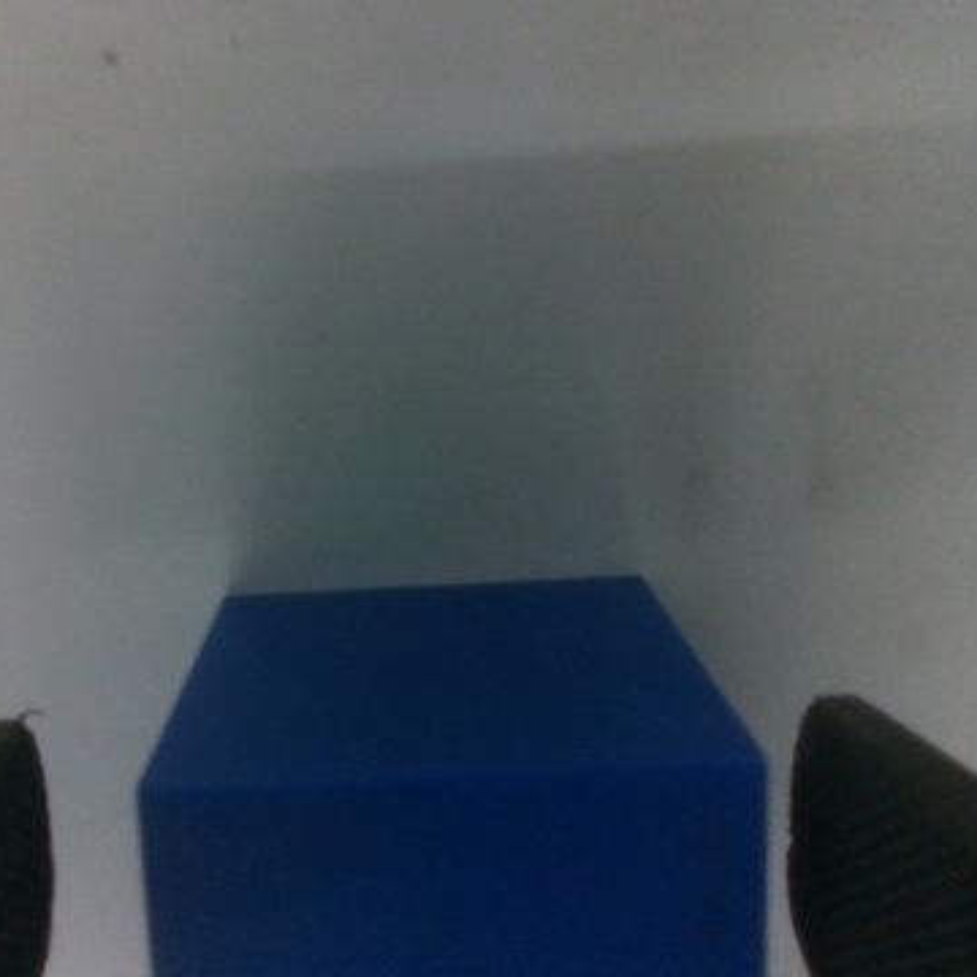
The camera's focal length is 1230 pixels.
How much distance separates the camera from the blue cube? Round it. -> It's about 4 in away.
